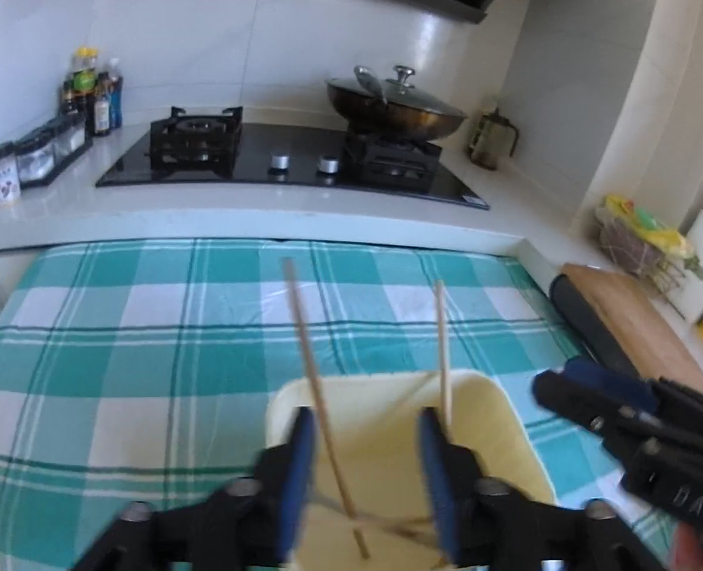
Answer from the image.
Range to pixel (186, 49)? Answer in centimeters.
76.2 centimeters
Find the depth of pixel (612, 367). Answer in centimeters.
41.7 centimeters
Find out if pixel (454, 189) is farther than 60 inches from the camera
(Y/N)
N
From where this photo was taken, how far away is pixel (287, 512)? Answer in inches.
2.9 inches
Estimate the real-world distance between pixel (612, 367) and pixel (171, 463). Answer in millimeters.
557 millimeters
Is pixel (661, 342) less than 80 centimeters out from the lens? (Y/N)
Y
